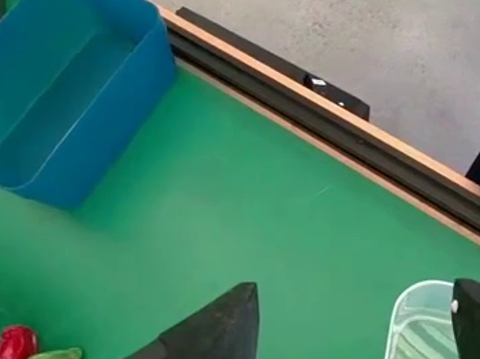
The forward offset of the tiny red pepper from the gripper's fingertips along the approach axis is 6.9 in.
The Euclidean distance from the gripper fingertips to the blue bin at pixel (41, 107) is 16.5 in.
The arm's lateral step to align the jaws with the tiny red pepper is 8.8 in to the left.
